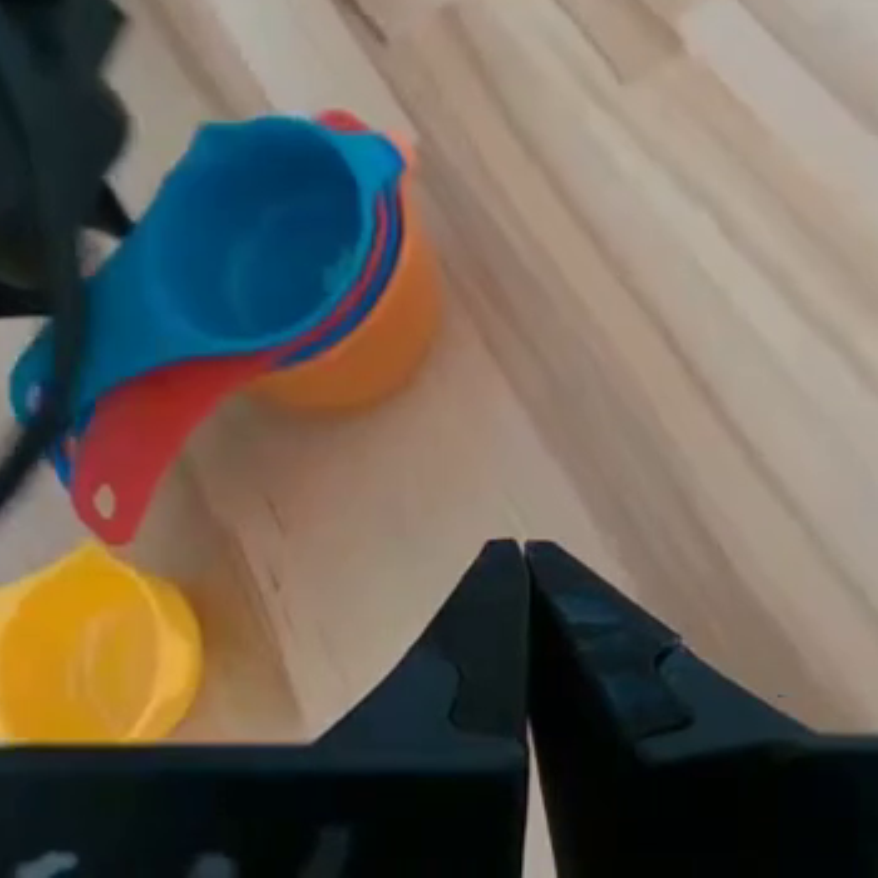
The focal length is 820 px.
lateral correction for the light blue measuring cup at x=237, y=264: Left.
gripper-frame vertical shift to the light blue measuring cup at x=237, y=264: Up by 1.3 centimetres.
lateral and vertical TCP move to the small yellow plastic measuring cup at x=51, y=661: Left by 14.4 centimetres, down by 11.1 centimetres.
the light blue measuring cup at x=237, y=264 ahead of fingertips along the approach axis: 17.4 centimetres.
